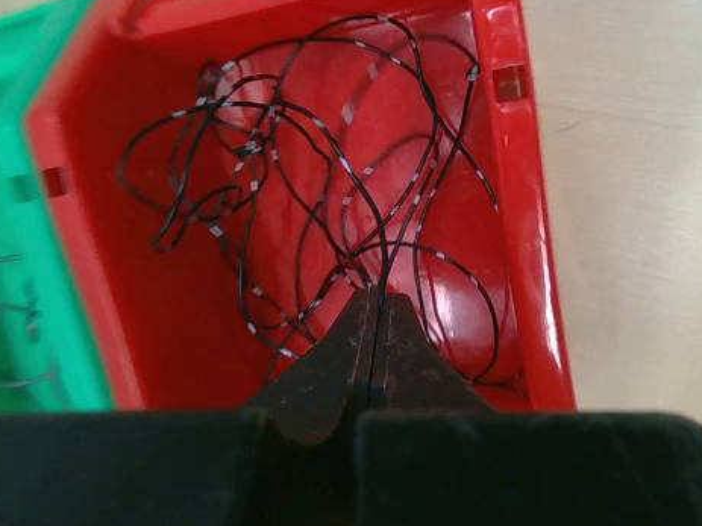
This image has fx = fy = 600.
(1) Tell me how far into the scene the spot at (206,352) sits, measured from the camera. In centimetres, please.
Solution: ~18.8 cm.
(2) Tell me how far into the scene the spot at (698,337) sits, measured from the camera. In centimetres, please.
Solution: ~19.3 cm.
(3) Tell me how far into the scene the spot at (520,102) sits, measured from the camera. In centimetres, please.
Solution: ~11.8 cm.
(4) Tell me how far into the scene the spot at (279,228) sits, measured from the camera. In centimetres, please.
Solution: ~21.8 cm.
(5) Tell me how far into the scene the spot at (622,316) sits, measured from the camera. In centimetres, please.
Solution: ~19.8 cm.
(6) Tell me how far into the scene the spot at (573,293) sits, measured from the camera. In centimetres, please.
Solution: ~20.0 cm.
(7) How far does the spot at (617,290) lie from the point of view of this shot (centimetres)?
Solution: ~19.6 cm.
